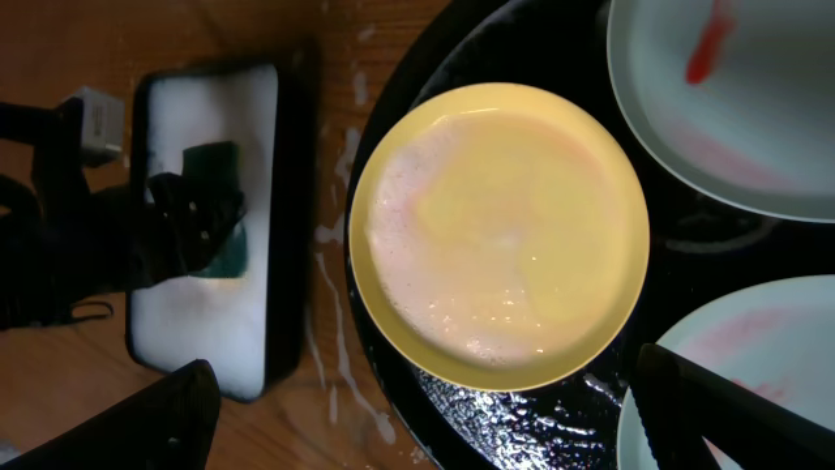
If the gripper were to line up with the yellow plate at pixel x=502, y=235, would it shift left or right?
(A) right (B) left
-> A
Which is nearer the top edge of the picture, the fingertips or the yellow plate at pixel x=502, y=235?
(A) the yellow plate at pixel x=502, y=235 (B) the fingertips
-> A
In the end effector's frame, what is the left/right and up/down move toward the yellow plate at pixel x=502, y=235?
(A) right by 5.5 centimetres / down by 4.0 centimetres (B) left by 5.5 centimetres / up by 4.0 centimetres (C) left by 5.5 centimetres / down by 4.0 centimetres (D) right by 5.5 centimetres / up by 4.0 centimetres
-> A
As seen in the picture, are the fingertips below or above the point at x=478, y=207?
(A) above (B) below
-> B
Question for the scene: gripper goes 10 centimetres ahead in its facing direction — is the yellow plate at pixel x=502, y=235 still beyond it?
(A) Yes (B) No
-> A
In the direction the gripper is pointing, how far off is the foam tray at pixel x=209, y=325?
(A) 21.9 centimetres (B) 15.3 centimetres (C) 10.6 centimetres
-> A
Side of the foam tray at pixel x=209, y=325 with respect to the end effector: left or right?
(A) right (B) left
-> B
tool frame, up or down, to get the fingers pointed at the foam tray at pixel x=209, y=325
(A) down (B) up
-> A
